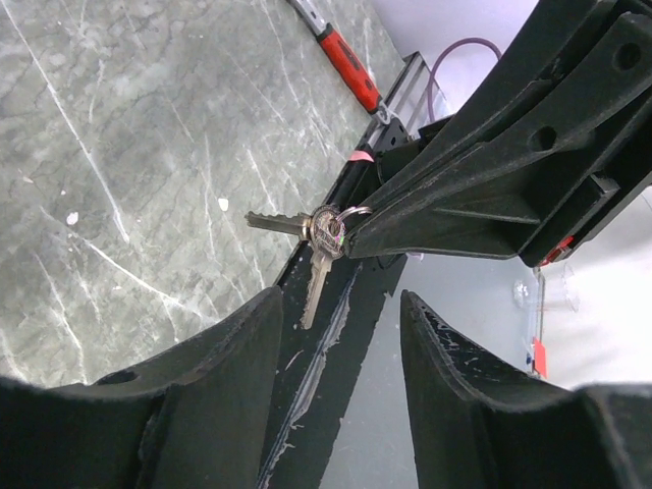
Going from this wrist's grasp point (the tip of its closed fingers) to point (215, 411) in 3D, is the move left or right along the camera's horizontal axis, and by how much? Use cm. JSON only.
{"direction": "left", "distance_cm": 2.6}

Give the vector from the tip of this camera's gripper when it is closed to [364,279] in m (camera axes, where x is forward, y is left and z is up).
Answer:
(0.295, -0.034, -0.017)

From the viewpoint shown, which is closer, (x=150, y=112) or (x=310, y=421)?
(x=150, y=112)

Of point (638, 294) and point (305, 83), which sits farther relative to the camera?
point (638, 294)

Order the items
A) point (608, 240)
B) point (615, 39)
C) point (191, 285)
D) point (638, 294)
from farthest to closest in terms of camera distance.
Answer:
point (638, 294) > point (608, 240) > point (191, 285) > point (615, 39)

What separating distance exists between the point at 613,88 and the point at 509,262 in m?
0.718

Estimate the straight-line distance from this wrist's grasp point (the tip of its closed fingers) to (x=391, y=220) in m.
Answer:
0.037

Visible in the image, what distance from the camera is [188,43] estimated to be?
0.352 meters

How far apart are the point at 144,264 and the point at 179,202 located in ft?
0.172

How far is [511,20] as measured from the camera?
60.2cm

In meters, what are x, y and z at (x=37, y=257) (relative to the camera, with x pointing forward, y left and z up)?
(0.244, 0.153, -0.007)

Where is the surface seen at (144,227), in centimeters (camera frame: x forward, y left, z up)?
(29.2, 11.6, 1.1)

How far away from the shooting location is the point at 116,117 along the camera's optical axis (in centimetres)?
29.5

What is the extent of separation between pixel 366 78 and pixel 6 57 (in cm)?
35.6

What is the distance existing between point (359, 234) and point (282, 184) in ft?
0.788

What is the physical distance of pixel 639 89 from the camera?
125 mm

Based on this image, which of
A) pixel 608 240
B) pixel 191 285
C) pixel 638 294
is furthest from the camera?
pixel 638 294

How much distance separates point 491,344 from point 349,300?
34.5 centimetres

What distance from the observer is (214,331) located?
10.5 centimetres

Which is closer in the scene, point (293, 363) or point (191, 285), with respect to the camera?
point (191, 285)

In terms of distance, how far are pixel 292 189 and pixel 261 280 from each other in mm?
96

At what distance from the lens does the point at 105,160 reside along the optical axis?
283 mm

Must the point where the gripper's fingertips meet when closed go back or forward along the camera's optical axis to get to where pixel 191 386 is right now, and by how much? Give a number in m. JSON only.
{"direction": "back", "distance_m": 0.077}

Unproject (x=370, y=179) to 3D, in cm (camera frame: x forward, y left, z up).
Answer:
(48.6, -5.0, 7.1)

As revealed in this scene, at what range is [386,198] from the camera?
16.6 cm

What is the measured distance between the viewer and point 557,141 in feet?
0.459

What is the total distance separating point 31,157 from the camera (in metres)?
0.253
